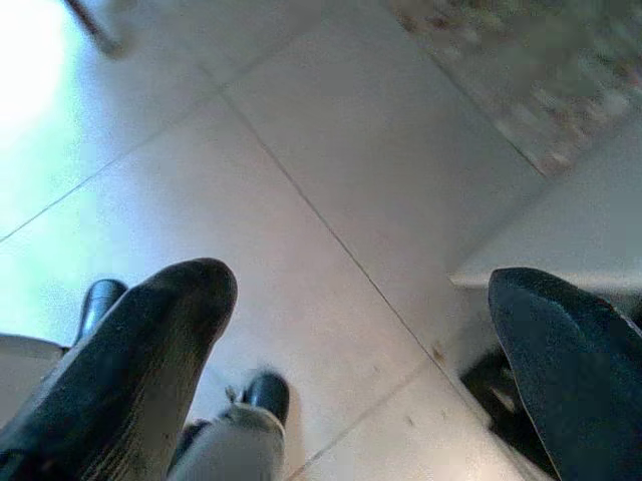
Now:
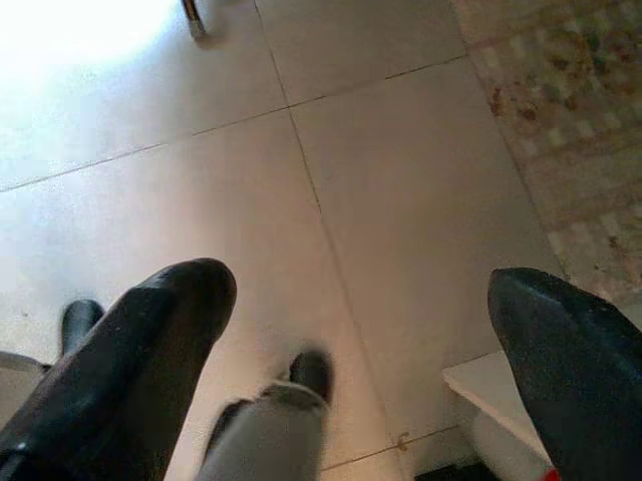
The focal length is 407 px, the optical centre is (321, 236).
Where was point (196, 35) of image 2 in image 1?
[103, 48]
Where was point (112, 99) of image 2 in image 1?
[42, 138]
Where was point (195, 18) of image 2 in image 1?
[95, 32]
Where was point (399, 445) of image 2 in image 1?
[436, 356]
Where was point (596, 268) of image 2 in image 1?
[545, 139]
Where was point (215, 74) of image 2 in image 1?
[136, 81]
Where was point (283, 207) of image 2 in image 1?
[250, 183]
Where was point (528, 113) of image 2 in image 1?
[440, 23]
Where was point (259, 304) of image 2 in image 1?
[262, 280]
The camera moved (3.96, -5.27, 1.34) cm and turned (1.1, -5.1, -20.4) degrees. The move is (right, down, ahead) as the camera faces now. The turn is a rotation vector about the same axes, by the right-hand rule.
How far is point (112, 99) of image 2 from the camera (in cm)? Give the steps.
In image 1: (42, 138)
Lens distortion: small
Corrected for the turn = (42, 138) rotated by (-1.1, 5.1, 20.4) degrees = (139, 71)
Shift in y = 71 - 99 = -28 px
Pixels from centre = 71 - 236 = -165 px
Depth = (focal length * move down - pixels from centre * move ahead) / shift = (407 * (-5.27) - (-165) * 1.34) / (-28) = (-2144.89 - (-221.1)) / (-28) = -1923.79 / (-28) = 68.7 cm
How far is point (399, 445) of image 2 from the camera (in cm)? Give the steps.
In image 1: (436, 356)
Lens distortion: small
Corrected for the turn = (436, 356) rotated by (-1.1, 5.1, 20.4) degrees = (424, 408)
Shift in y = 408 - 445 = -37 px
Pixels from centre = 408 - 236 = 172 px
Depth = (focal length * move down - pixels from centre * move ahead) / shift = (407 * (-5.27) - 172 * 1.34) / (-37) = (-2144.89 - 230.48) / (-37) = -2375.37 / (-37) = 64.2 cm
